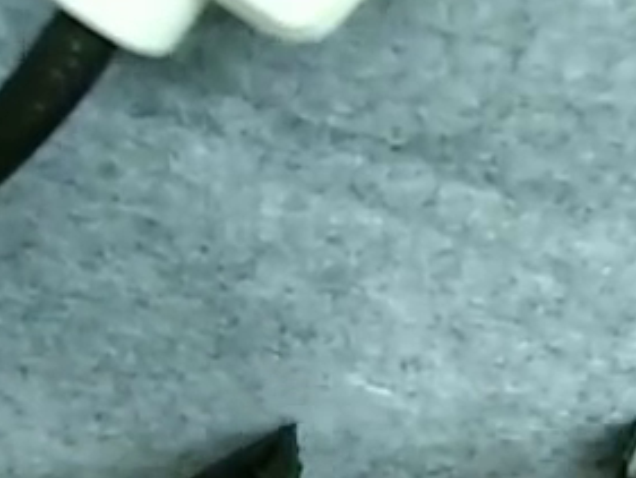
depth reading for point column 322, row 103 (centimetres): 10.2
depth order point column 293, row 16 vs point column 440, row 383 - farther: point column 440, row 383
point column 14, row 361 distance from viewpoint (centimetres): 11.9
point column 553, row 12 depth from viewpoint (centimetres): 9.7
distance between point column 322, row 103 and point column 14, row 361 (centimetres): 4.8
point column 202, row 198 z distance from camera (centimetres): 10.8
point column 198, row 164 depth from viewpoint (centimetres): 10.6
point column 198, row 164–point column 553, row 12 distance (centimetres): 3.8
